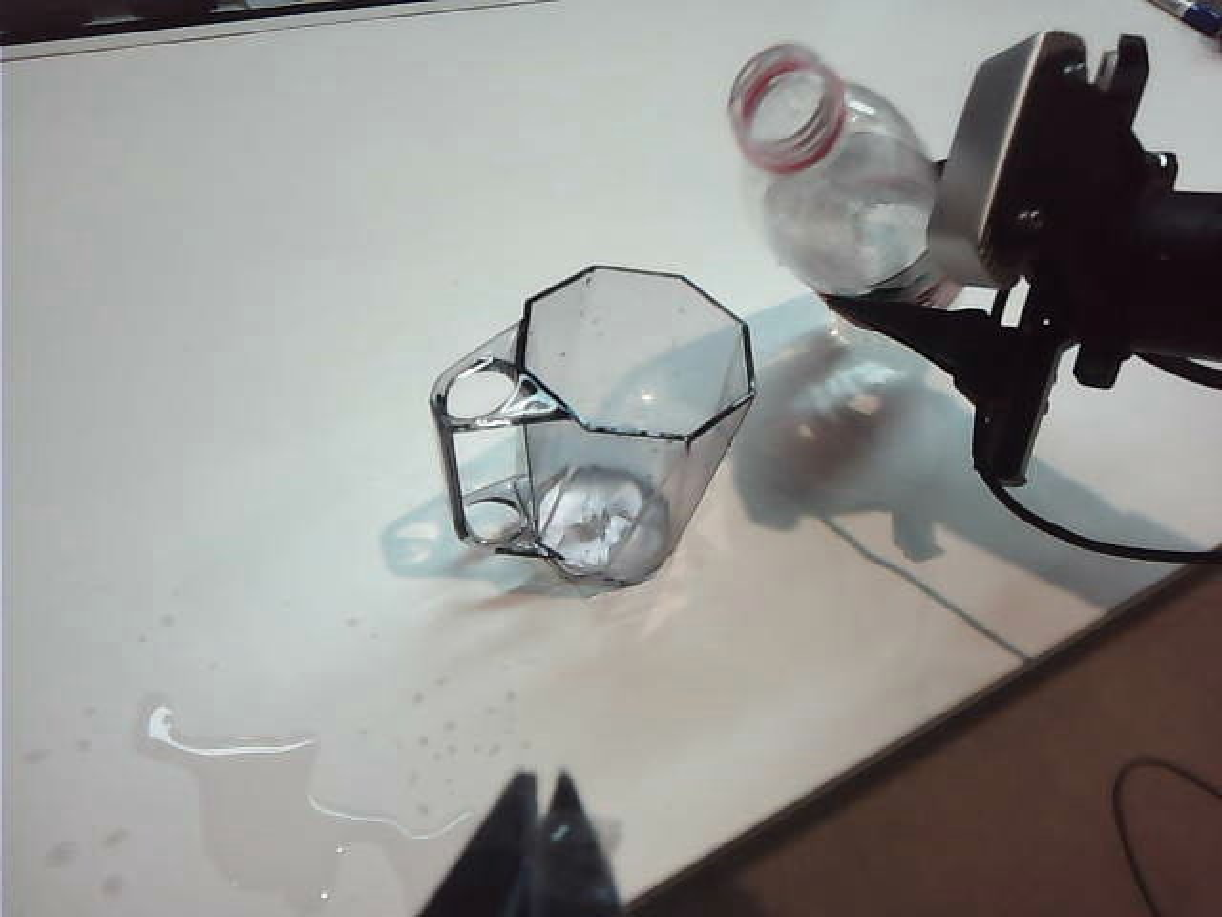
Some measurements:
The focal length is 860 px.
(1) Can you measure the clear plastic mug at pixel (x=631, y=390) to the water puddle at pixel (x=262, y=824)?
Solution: 19.0 cm
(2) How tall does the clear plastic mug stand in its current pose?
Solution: 10.1 cm
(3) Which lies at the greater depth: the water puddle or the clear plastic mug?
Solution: The clear plastic mug
